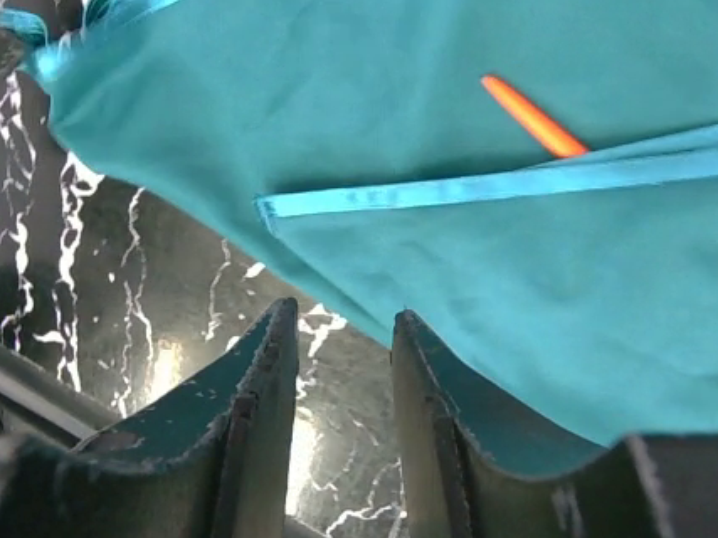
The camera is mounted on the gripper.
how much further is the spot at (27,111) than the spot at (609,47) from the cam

approx. 11.2 centimeters

